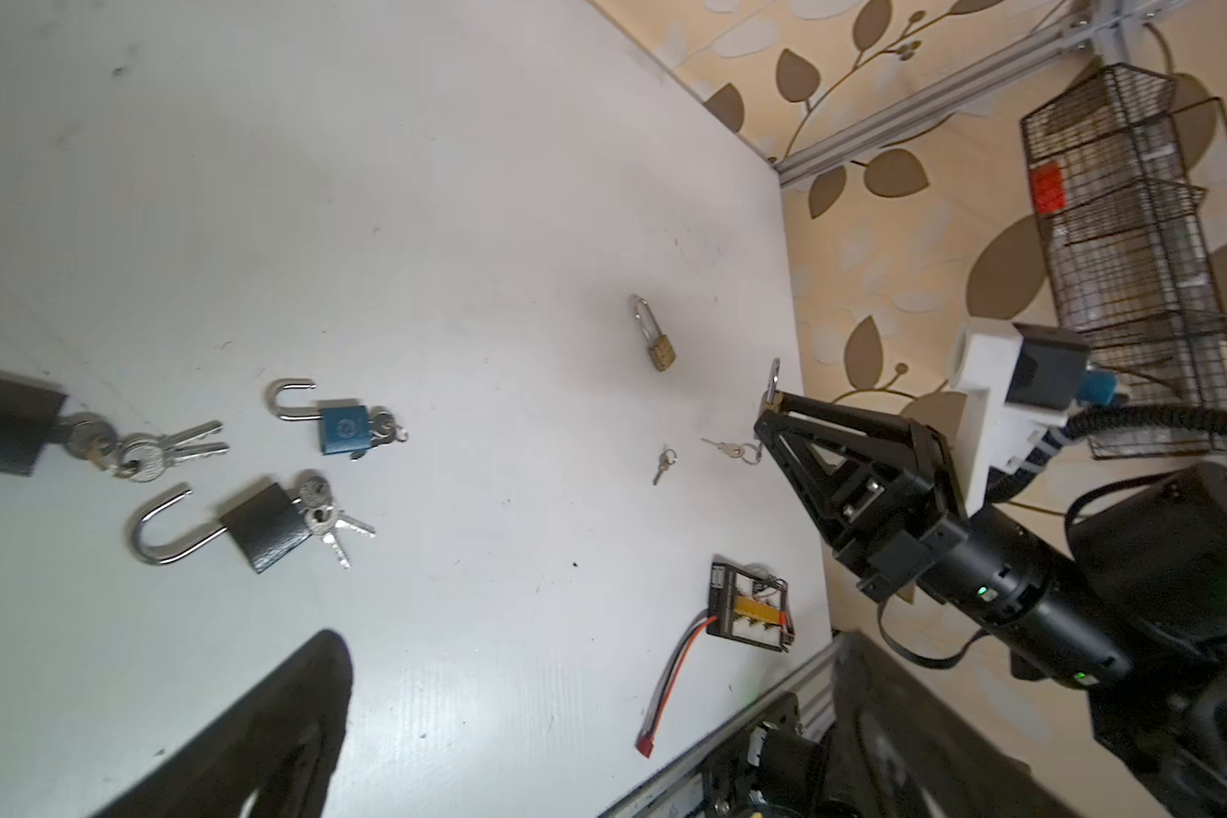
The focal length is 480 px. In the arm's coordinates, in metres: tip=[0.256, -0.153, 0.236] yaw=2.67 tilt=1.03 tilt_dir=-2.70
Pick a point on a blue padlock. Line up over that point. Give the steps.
Blue padlock: at (352, 428)
Where the gripper would land: (272, 586)
Error right in the image ≈ 0.024 m
Error up in the image ≈ 0.078 m
Image right, in the arm's axes = (cos(yaw), sin(yaw)) = (cos(2.67), sin(2.67)) = (-0.891, 0.454)
Image up, in the arm's axes = (-sin(yaw), cos(yaw)) = (-0.454, -0.891)
Move = error right * image right + error up * image up = 0.024 * (-0.891, 0.454) + 0.078 * (-0.454, -0.891) = (-0.057, -0.059) m
Target = tip + move = (0.256, -0.153) + (-0.057, -0.059) = (0.199, -0.212) m
Distance to move = sqrt((-0.057)^2 + (-0.059)^2) = 0.082 m
Lined up to begin with (within 0.02 m)? 0.082 >= 0.02, so no
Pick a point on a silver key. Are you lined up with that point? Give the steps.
Silver key: at (323, 515)
Where the gripper would land: (272, 586)
Error right in the image ≈ 0.018 m
Error up in the image ≈ 0.033 m
Image right, in the arm's axes = (cos(yaw), sin(yaw)) = (cos(2.67), sin(2.67)) = (-0.891, 0.454)
Image up, in the arm's axes = (-sin(yaw), cos(yaw)) = (-0.454, -0.891)
Move = error right * image right + error up * image up = 0.018 * (-0.891, 0.454) + 0.033 * (-0.454, -0.891) = (-0.031, -0.021) m
Target = tip + move = (0.256, -0.153) + (-0.031, -0.021) = (0.225, -0.174) m
Distance to move = sqrt((-0.031)^2 + (-0.021)^2) = 0.037 m
Lined up (within 0.02 m)? 0.037 >= 0.02, so no
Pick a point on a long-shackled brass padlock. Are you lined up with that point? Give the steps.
Long-shackled brass padlock: at (660, 350)
Where the gripper would land: (272, 586)
Error right in the image ≈ 0.307 m
Error up in the image ≈ 0.191 m
Image right, in the arm's axes = (cos(yaw), sin(yaw)) = (cos(2.67), sin(2.67)) = (-0.891, 0.454)
Image up, in the arm's axes = (-sin(yaw), cos(yaw)) = (-0.454, -0.891)
Move = error right * image right + error up * image up = 0.307 * (-0.891, 0.454) + 0.191 * (-0.454, -0.891) = (-0.360, -0.031) m
Target = tip + move = (0.256, -0.153) + (-0.360, -0.031) = (-0.104, -0.184) m
Distance to move = sqrt((-0.360)^2 + (-0.031)^2) = 0.361 m
Lined up (within 0.02 m)? 0.361 >= 0.02, so no
